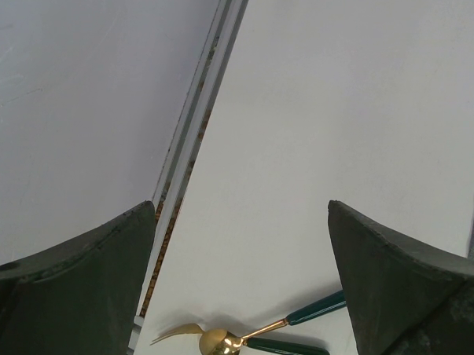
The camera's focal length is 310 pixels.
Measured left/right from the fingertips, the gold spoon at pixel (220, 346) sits 1 inch left.
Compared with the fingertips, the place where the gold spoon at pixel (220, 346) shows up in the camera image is lower.
